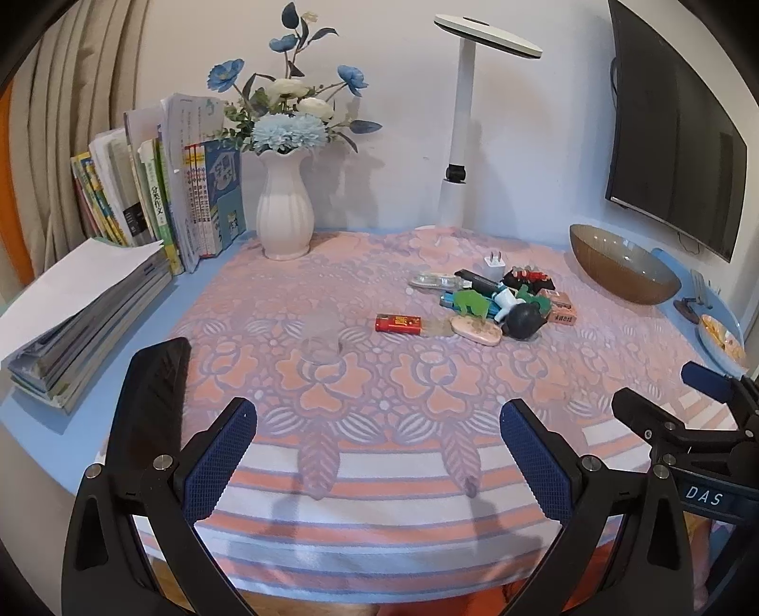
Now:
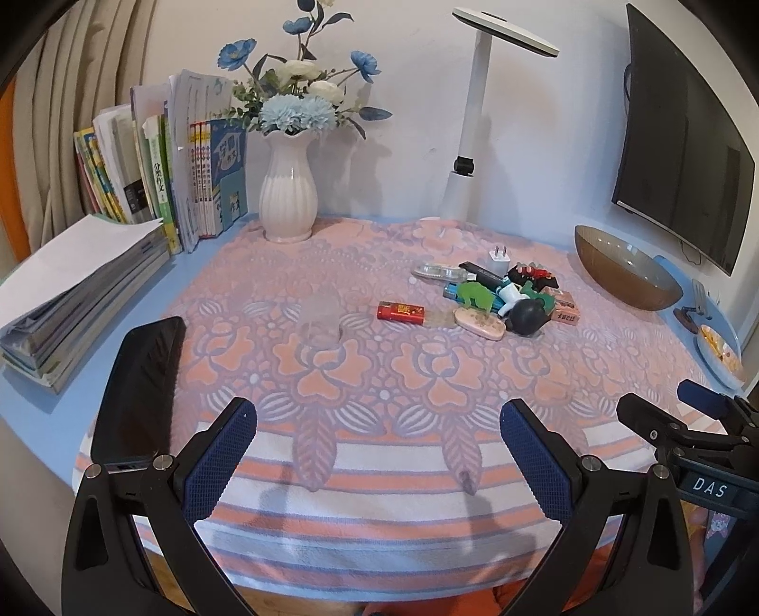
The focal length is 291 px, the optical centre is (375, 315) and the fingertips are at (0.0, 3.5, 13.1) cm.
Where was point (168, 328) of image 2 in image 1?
[173, 348]
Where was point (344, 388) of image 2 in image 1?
[345, 400]
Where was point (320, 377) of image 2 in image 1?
[322, 391]
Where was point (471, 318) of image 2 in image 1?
[467, 325]
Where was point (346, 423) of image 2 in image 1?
[348, 433]
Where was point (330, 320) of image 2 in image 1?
[330, 334]
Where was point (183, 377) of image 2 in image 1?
[191, 396]
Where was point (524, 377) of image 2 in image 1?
[522, 380]
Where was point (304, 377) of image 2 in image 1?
[306, 391]
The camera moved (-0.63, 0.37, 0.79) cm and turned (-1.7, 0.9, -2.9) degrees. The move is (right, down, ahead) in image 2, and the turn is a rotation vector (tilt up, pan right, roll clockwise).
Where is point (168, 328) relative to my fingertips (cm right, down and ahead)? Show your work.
Match in image 1: (173, 348)
Lens distortion: too large to triangulate
Depth by eye ≈ 22.3 cm
Right of the camera ≈ -19.5 cm
Down from the camera ≈ 1.2 cm
From the fingertips = (right, down, depth) - fingertips = (-19.5, 1.2, 22.3) - (0.0, 3.5, 13.1) = (-19.5, -2.3, 9.2) cm
Is that point where the fingertips would close? no
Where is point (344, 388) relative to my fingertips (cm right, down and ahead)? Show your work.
Match in image 1: (345, 400)
Lens distortion: small
With the camera's turn undone = (345, 400) rotated by (1.7, -0.9, 2.9) degrees = (337, 389)
Parallax in x = 337 - 344 = -7 px, too small to triangulate
Depth by eye ≈ 20.8 cm
Right of the camera = (x - centre x) · depth / focal length = (344 - 375) · 20.8 / 291 = -2.2 cm
Down from the camera = (y - centre y) · depth / focal length = (388 - 315) · 20.8 / 291 = 5.2 cm
From the fingertips = (right, down, depth) - fingertips = (-2.2, 5.2, 20.8) - (0.0, 3.5, 13.1) = (-2.2, 1.7, 7.7) cm
Is that point where the fingertips would close? no
